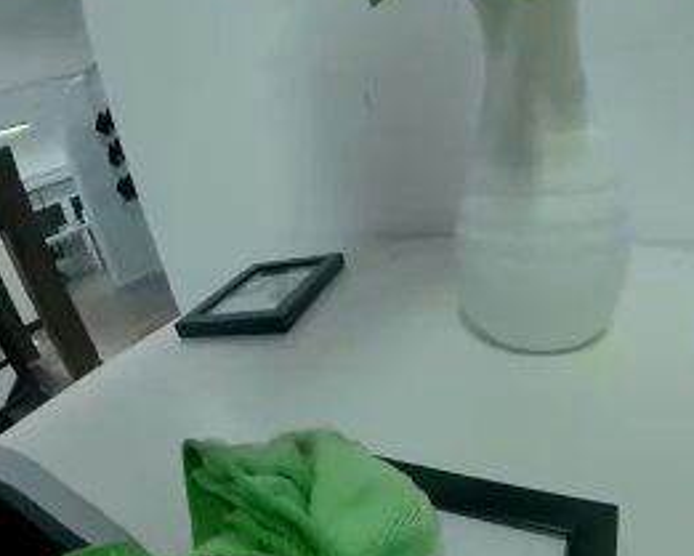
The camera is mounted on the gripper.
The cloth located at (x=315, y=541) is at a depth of 3.2 inches.
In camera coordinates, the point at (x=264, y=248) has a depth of 24.8 inches.
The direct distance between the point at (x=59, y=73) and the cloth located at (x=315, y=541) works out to 205.6 inches.
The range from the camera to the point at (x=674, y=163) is 12.6 inches.
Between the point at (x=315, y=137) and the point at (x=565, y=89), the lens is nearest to the point at (x=565, y=89).
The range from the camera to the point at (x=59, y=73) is 145.4 inches.
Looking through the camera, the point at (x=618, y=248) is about 7.5 inches away.
